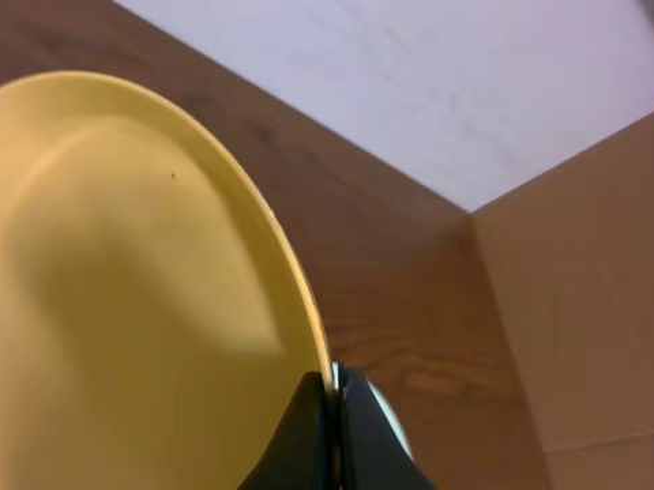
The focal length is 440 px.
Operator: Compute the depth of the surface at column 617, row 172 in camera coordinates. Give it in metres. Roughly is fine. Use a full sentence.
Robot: From the viewpoint of this photo, the surface at column 617, row 172 is 0.68 metres away.
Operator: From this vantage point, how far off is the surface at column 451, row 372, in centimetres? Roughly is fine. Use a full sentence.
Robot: The estimated depth of the surface at column 451, row 372 from the camera is 57 centimetres.
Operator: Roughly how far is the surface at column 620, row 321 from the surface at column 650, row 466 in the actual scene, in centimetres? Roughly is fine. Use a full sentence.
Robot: The segment joining the surface at column 620, row 321 and the surface at column 650, row 466 has a length of 18 centimetres.
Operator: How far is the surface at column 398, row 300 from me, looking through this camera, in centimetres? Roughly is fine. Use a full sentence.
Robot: Measured from the camera, the surface at column 398, row 300 is 57 centimetres away.
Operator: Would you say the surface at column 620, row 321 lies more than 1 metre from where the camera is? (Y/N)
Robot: N.
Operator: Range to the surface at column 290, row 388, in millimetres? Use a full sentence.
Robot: The range from the camera to the surface at column 290, row 388 is 107 millimetres.
